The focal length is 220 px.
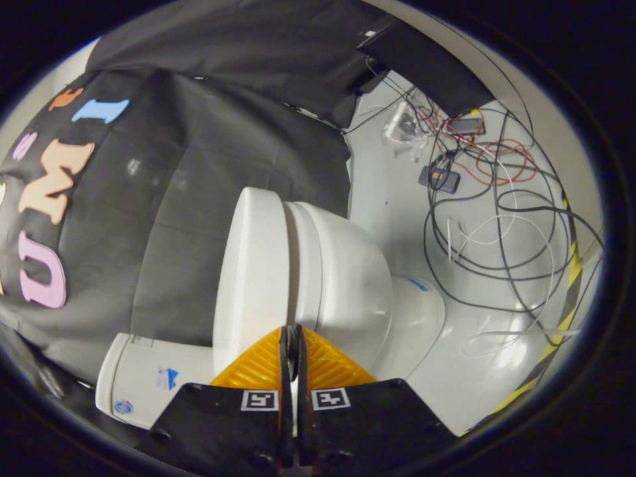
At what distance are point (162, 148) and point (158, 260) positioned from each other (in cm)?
44.2

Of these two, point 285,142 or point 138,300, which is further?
point 285,142

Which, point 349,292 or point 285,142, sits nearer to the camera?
point 349,292

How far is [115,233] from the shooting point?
44.8cm

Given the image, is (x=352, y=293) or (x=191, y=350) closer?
(x=352, y=293)

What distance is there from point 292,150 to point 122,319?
92.8 centimetres

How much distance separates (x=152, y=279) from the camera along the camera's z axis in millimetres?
503

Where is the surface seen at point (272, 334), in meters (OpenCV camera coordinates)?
(-0.027, 0.069, 0.122)

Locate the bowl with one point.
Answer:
[342,277]

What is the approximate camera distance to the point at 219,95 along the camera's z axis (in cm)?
64.4

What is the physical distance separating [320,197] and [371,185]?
20.9 centimetres

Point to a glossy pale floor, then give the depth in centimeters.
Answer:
(393, 198), 60.5 centimeters

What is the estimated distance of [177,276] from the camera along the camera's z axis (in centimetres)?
54.5

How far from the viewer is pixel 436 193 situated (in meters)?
0.46

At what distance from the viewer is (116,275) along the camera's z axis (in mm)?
439

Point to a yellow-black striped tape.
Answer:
[572, 265]

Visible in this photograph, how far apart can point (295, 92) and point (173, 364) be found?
3.941ft

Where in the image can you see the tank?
(148,381)

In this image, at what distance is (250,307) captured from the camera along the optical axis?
12.7 centimetres

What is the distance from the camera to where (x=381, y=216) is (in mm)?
633

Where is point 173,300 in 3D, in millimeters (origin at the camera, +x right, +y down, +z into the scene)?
(-432, 215, 528)
